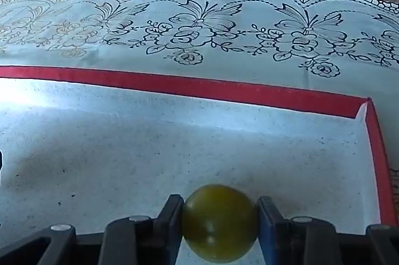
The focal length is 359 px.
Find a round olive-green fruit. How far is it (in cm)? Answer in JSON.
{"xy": [218, 231], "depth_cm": 12.1}
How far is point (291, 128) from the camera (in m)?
0.22
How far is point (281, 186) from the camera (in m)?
0.19
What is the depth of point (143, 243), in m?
0.09
